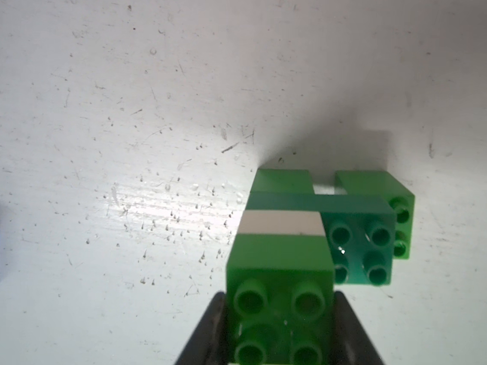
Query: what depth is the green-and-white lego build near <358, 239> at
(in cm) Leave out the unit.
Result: 12.3
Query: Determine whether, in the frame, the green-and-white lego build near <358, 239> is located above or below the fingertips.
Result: above
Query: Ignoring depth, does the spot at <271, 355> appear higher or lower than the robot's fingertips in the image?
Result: lower
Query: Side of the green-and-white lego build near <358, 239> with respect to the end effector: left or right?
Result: right
